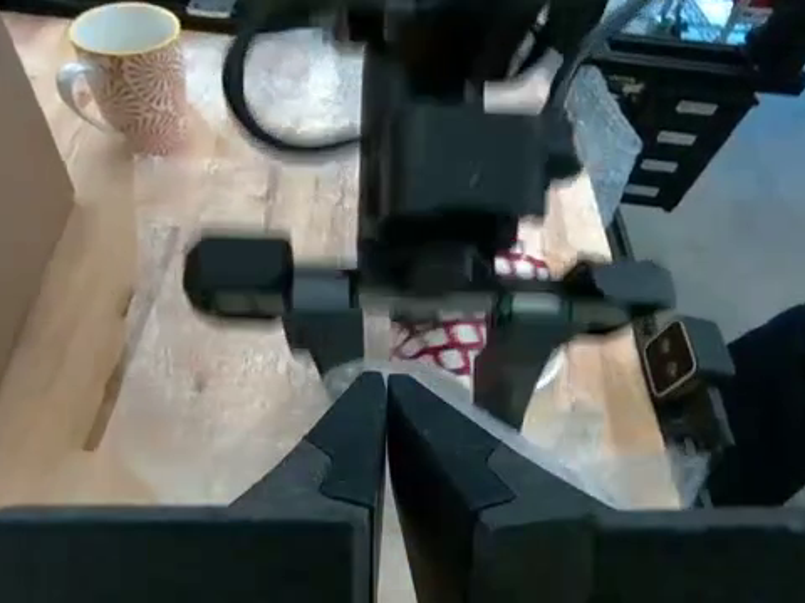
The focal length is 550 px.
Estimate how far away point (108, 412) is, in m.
0.348
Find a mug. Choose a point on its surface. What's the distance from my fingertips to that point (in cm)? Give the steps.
Where the fingertips would meet: at (390, 401), depth ≈ 11.0 cm
Mug: at (124, 32), depth ≈ 45.2 cm
Ahead = object depth - fingertip depth = 45.2 - 11.0 = 34.2 cm
Right of the fingertips ≈ -19.1 cm
Down from the fingertips ≈ -24.9 cm
Distance = √(ahead² + right² + down²) = √(34.2² + (-19.1)² + (-24.9)²) = 46.4 cm
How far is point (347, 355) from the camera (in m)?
0.202
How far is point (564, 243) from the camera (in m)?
0.474
